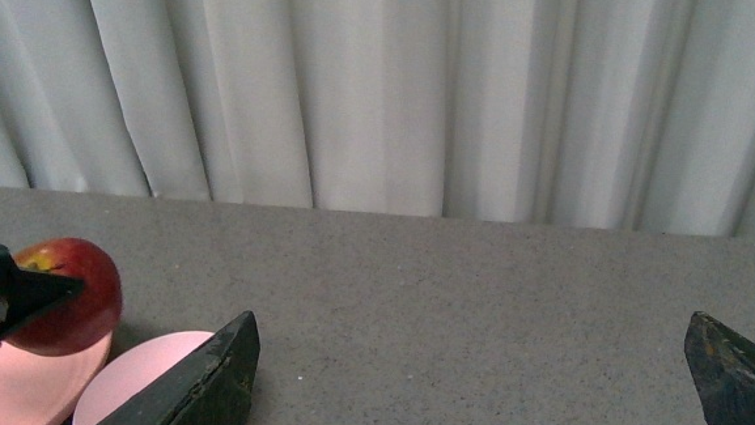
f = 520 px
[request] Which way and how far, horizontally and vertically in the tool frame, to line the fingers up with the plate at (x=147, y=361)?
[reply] Left 231 mm, down 250 mm
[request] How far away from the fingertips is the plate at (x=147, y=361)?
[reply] Approximately 408 mm
